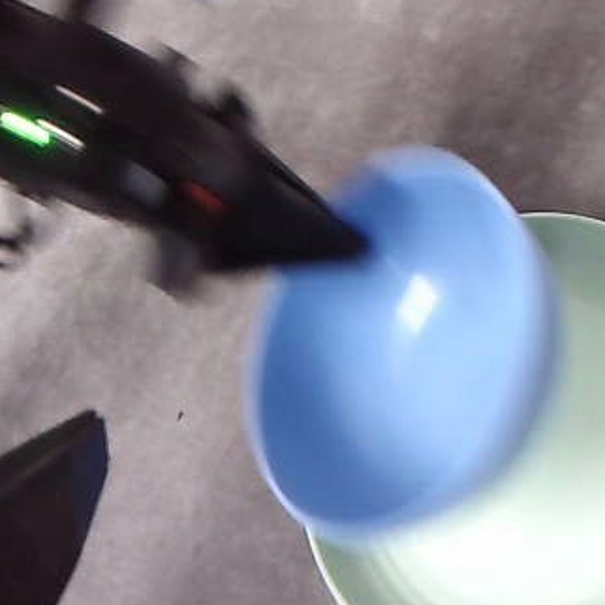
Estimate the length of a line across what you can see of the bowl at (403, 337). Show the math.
Real size ~ 13.2 cm
Edge pixels: (291, 514), (508, 204)
Size in pixels = sqrt((508 - 291)**2 + (514 - 204)**2) = 378 px
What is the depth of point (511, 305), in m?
0.29
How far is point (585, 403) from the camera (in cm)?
37.0
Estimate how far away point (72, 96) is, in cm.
26.9
